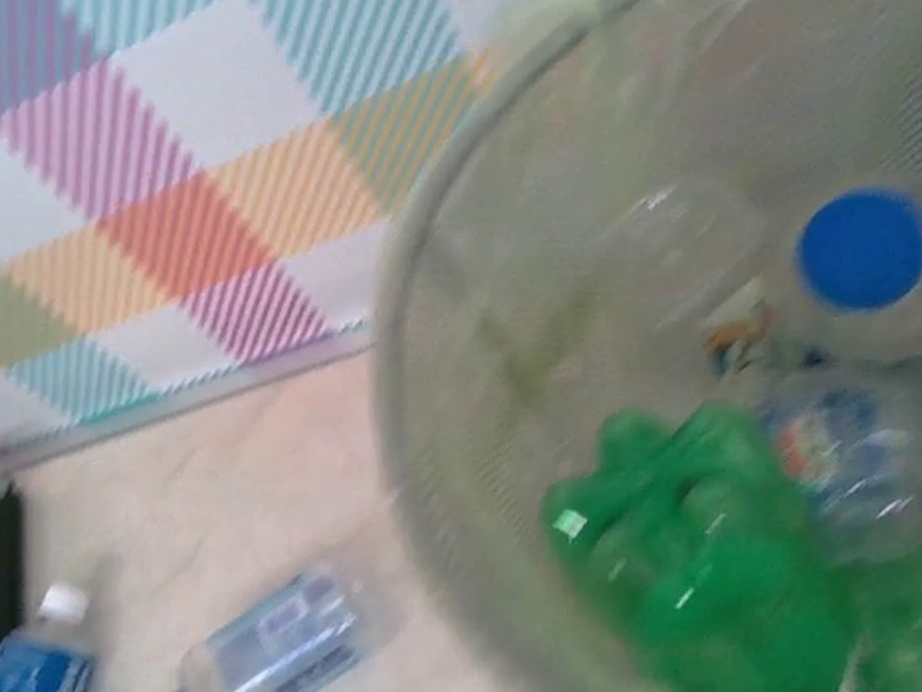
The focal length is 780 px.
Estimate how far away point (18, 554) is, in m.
0.642
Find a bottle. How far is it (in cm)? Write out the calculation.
Position in the image: (893, 474)
Endpoints: (902, 383), (902, 552)
Size in the image = 552 - 383 = 169 px
Physical size: about 5.3 cm
Distance = focal length * physical size / size in the image = 780 * 5.3 / 169 = 24.5 cm
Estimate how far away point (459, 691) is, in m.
0.461
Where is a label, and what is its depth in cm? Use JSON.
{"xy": [38, 679], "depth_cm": 51.8}
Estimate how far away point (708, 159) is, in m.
0.293
